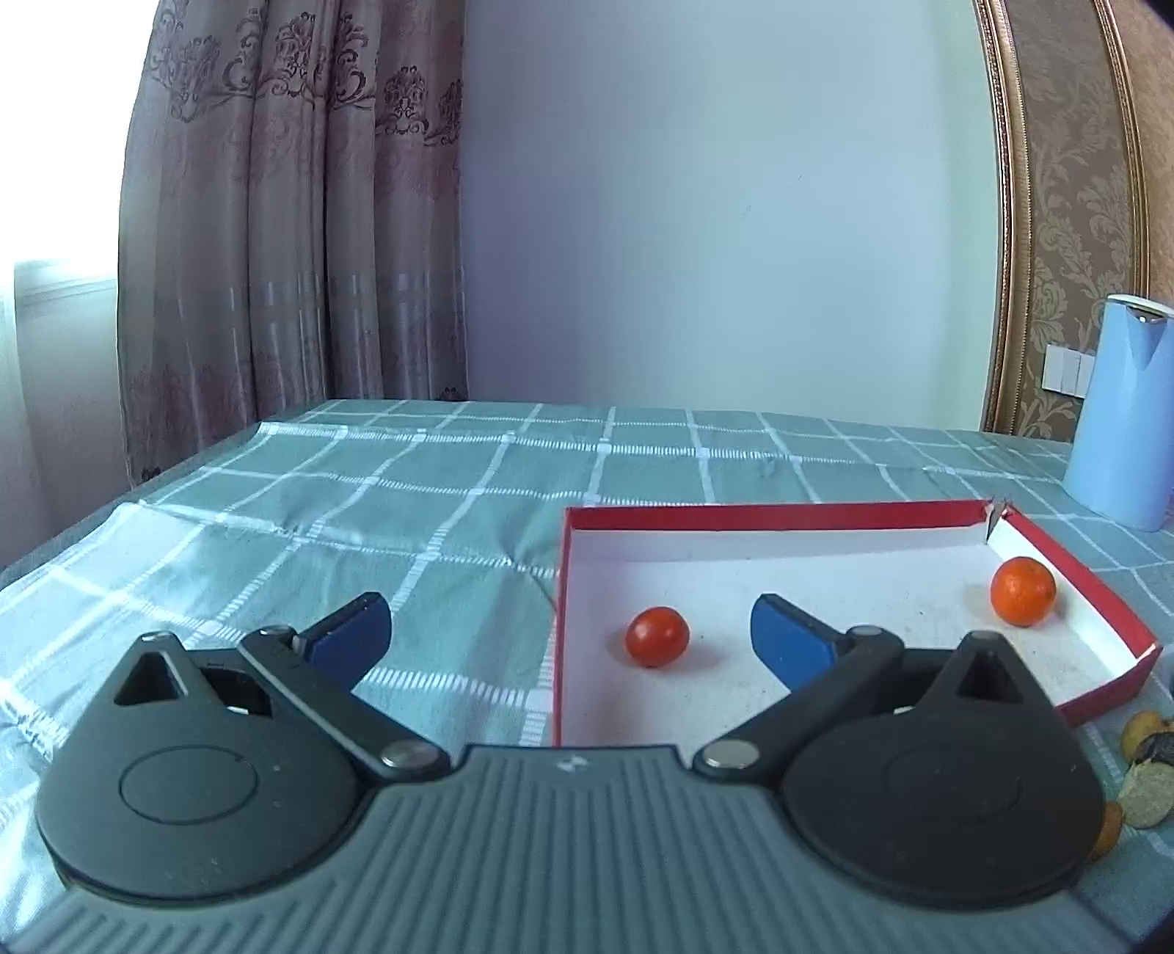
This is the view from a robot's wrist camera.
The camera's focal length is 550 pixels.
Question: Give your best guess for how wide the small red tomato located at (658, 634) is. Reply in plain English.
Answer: About 2.8cm across.

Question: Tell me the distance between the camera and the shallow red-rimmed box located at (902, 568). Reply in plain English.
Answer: The depth is 30.2cm.

